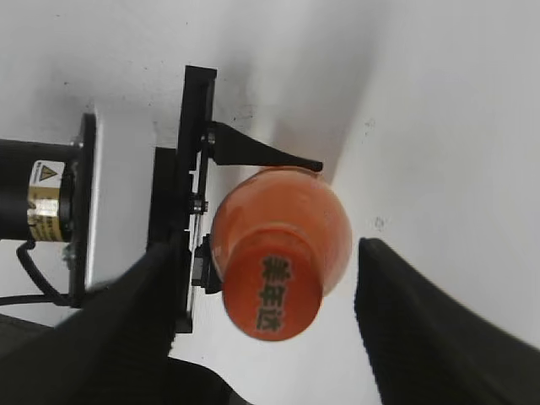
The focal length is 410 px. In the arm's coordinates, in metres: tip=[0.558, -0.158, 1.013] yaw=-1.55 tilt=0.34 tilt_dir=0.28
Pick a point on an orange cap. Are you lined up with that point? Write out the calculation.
Orange cap: pixel (272, 286)
Spot straight below the gripper: (268, 274)
Error right in the image ≈ 0.002 m
Error up in the image ≈ 0.001 m
Image right, in the arm's axes = (cos(yaw), sin(yaw)) = (cos(-1.55), sin(-1.55)) = (0.021, -1.000)
Image up, in the arm's axes = (-sin(yaw), cos(yaw)) = (1.000, 0.021)
Move = error right · image right + error up · image up = 0.002 · (0.021, -1.000) + 0.001 · (1.000, 0.021) = (0.001, -0.002) m
Target = tip + move = (0.558, -0.158) + (0.001, -0.002) = (0.559, -0.160) m
Length of the move = √(0.001² + (-0.002)²) = 0.002 m
Lined up (within 0.02 m)? 0.002 < 0.02, so yes
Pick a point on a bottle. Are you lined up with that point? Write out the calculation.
Bottle: pixel (280, 242)
Spot straight below the gripper: (268, 274)
Error right in the image ≈ 0.004 m
Error up in the image ≈ 0.012 m
Image right, in the arm's axes = (cos(yaw), sin(yaw)) = (cos(-1.55), sin(-1.55)) = (0.021, -1.000)
Image up, in the arm's axes = (-sin(yaw), cos(yaw)) = (1.000, 0.021)
Move = error right · image right + error up · image up = 0.004 · (0.021, -1.000) + 0.012 · (1.000, 0.021) = (0.012, -0.004) m
Target = tip + move = (0.558, -0.158) + (0.012, -0.004) = (0.570, -0.162) m
Length of the move = √(0.012² + (-0.004)²) = 0.013 m
Lined up (within 0.02 m)? 0.013 < 0.02, so yes
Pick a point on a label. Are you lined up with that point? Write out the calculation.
Label: pixel (45, 177)
Spot straight below the gripper: (268, 274)
Error right in the image ≈ -0.119 m
Error up in the image ≈ 0.022 m
Image right, in the arm's axes = (cos(yaw), sin(yaw)) = (cos(-1.55), sin(-1.55)) = (0.021, -1.000)
Image up, in the arm's axes = (-sin(yaw), cos(yaw)) = (1.000, 0.021)
Move = error right · image right + error up · image up = -0.119 · (0.021, -1.000) + 0.022 · (1.000, 0.021) = (0.020, 0.119) m
Target = tip + move = (0.558, -0.158) + (0.020, 0.119) = (0.578, -0.039) m
Length of the move = √(0.020² + 0.119²) = 0.121 m
Lined up (within 0.02 m)? 0.121 ≥ 0.02, so no
